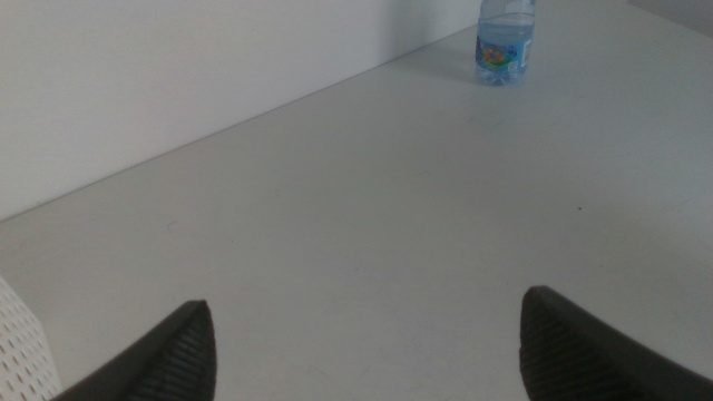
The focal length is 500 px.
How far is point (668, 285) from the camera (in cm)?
42.1
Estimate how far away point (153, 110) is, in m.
0.58
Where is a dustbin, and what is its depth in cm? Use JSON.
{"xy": [22, 345], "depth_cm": 39.5}
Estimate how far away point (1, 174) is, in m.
0.54
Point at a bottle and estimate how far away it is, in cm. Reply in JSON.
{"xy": [504, 42], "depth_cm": 60.0}
